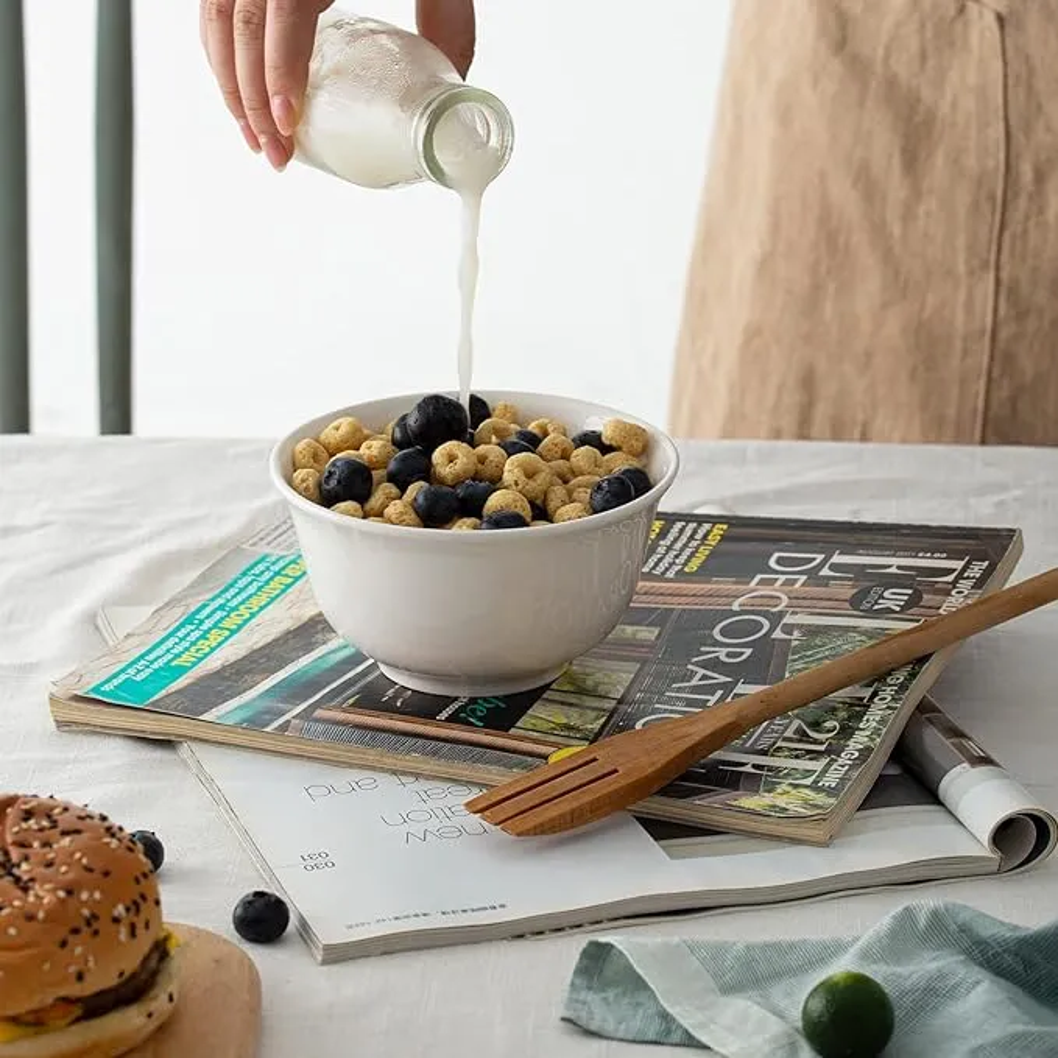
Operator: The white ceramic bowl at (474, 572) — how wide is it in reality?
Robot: around 11.6 centimeters
